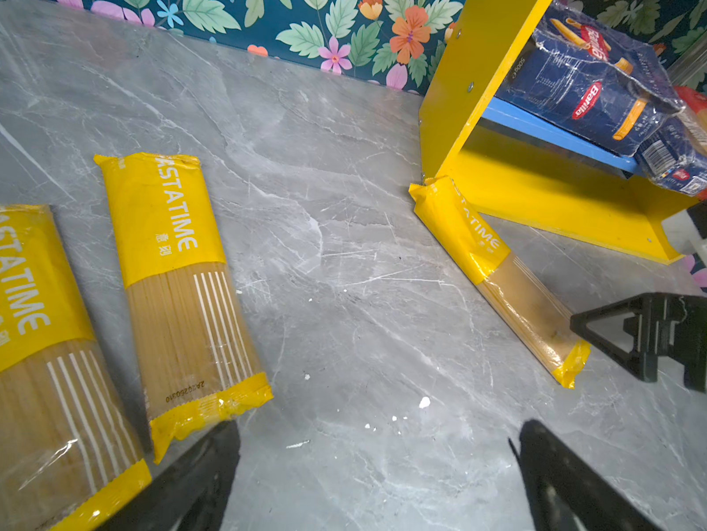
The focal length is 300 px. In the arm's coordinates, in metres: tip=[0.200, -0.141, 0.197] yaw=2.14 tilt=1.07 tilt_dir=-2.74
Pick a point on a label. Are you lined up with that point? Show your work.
Label: pixel (43, 290)
Where the gripper would land if lowered straight down: (309, 463)
Error right in the picture ≈ -0.213 m
Error up in the picture ≈ 0.102 m
Picture right, in the arm's axes = (cos(yaw), sin(yaw)) = (cos(2.14), sin(2.14)) = (-0.539, 0.842)
Picture up, in the arm's axes = (-sin(yaw), cos(yaw)) = (-0.842, -0.539)
Move = error right * picture right + error up * picture up = -0.213 * (-0.539, 0.842) + 0.102 * (-0.842, -0.539) = (0.029, -0.234) m
Goal = tip + move = (0.200, -0.141) + (0.029, -0.234) = (0.229, -0.375) m
Length of the move = sqrt(0.029^2 + (-0.234)^2) = 0.236 m
Lined up (within 0.02 m)? 0.236 >= 0.02, so no
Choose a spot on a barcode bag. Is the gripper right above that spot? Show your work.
Barcode bag: pixel (203, 375)
Where the gripper would land if lowered straight down: (309, 463)
Error right in the picture ≈ -0.091 m
Error up in the picture ≈ 0.053 m
Picture right, in the arm's axes = (cos(yaw), sin(yaw)) = (cos(2.14), sin(2.14)) = (-0.539, 0.842)
Picture up, in the arm's axes = (-sin(yaw), cos(yaw)) = (-0.842, -0.539)
Move = error right * picture right + error up * picture up = -0.091 * (-0.539, 0.842) + 0.053 * (-0.842, -0.539) = (0.004, -0.105) m
Goal = tip + move = (0.200, -0.141) + (0.004, -0.105) = (0.204, -0.246) m
Length of the move = sqrt(0.004^2 + (-0.105)^2) = 0.105 m
Lined up (within 0.02 m)? 0.105 >= 0.02, so no
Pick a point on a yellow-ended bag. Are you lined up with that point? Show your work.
Yellow-ended bag: pixel (521, 299)
Where the gripper would land if lowered straight down: (309, 463)
Error right in the picture ≈ 0.237 m
Error up in the picture ≈ 0.162 m
Picture right, in the arm's axes = (cos(yaw), sin(yaw)) = (cos(2.14), sin(2.14)) = (-0.539, 0.842)
Picture up, in the arm's axes = (-sin(yaw), cos(yaw)) = (-0.842, -0.539)
Move = error right * picture right + error up * picture up = 0.237 * (-0.539, 0.842) + 0.162 * (-0.842, -0.539) = (-0.264, 0.112) m
Goal = tip + move = (0.200, -0.141) + (-0.264, 0.112) = (-0.064, -0.029) m
Length of the move = sqrt((-0.264)^2 + 0.112^2) = 0.287 m
Lined up (within 0.02 m)? 0.287 >= 0.02, so no
